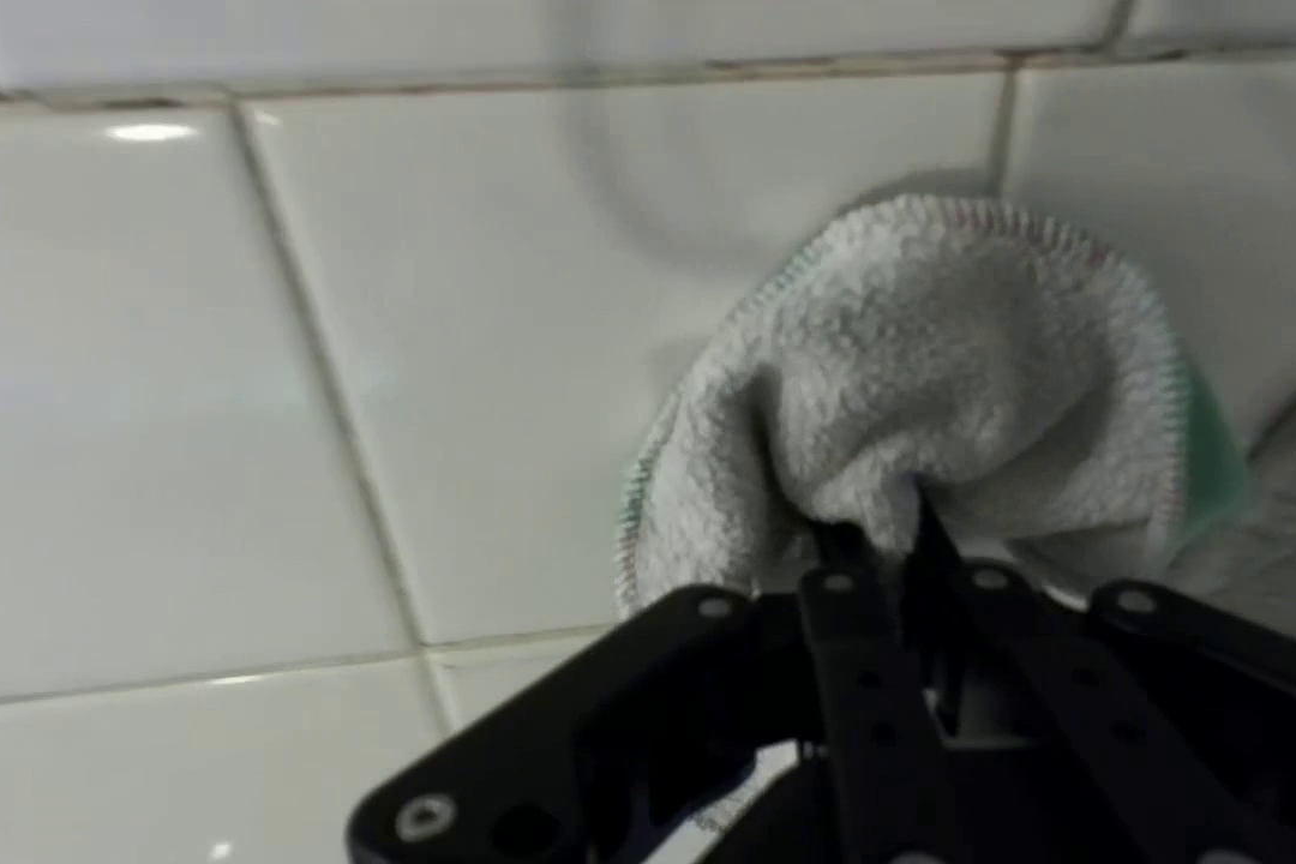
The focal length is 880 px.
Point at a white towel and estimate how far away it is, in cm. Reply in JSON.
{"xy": [934, 347], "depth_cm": 14.4}
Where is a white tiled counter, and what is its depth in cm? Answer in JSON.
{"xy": [477, 396], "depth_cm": 14.8}
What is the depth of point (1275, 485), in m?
0.181
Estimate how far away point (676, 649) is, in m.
0.110
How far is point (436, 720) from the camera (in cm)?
19.7
